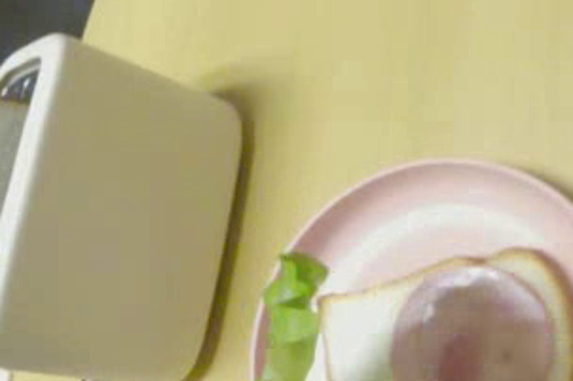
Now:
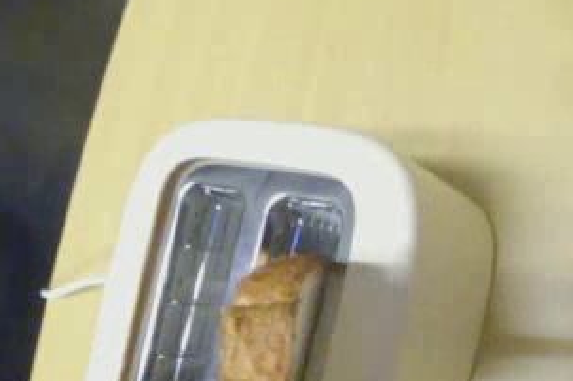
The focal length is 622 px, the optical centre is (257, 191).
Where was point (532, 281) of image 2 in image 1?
[288, 162]
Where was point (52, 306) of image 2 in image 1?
hidden
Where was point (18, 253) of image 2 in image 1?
hidden
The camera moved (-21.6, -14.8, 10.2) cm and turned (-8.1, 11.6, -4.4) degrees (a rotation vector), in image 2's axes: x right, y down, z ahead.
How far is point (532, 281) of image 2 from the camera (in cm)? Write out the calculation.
Match in image 1: (288, 162)
Lens distortion: too large to triangulate
Estimated depth ≈ 31.1 cm
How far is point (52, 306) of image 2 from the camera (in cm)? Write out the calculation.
Match in image 1: hidden, so can't triangulate
Estimated depth ≈ 50.2 cm
